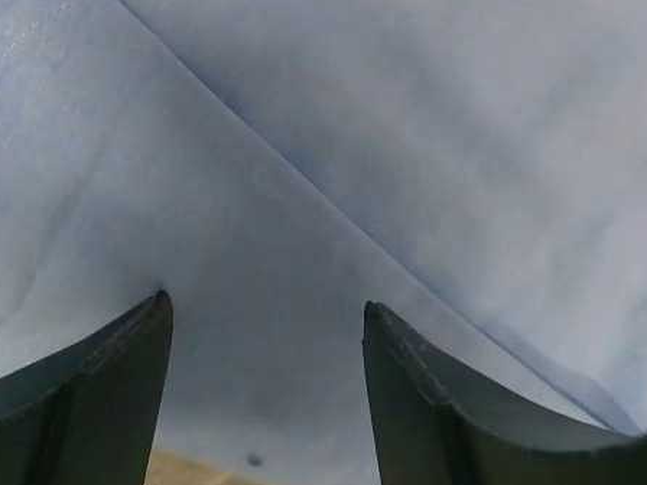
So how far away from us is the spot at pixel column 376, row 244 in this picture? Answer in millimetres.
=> around 163mm
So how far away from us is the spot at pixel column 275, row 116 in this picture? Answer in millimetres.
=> around 140mm
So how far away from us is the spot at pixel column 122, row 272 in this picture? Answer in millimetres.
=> around 149mm
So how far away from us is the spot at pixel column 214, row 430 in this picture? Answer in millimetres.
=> around 183mm
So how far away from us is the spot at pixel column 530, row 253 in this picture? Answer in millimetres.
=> around 176mm
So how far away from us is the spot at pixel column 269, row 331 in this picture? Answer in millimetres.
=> around 169mm
